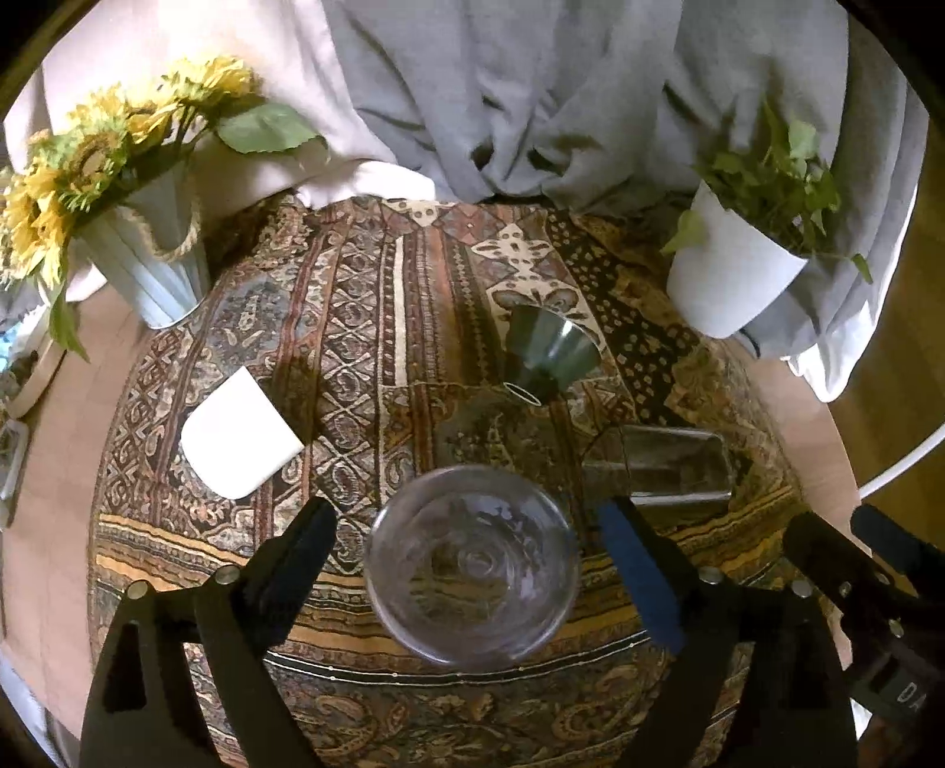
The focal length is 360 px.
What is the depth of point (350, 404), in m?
0.258
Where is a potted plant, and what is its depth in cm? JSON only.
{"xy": [753, 227], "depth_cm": 21.5}
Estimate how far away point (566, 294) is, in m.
0.350
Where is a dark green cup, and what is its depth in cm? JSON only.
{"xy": [549, 350], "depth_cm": 23.9}
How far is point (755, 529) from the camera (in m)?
0.224
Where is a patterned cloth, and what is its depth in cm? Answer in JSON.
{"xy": [365, 313], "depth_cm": 31.0}
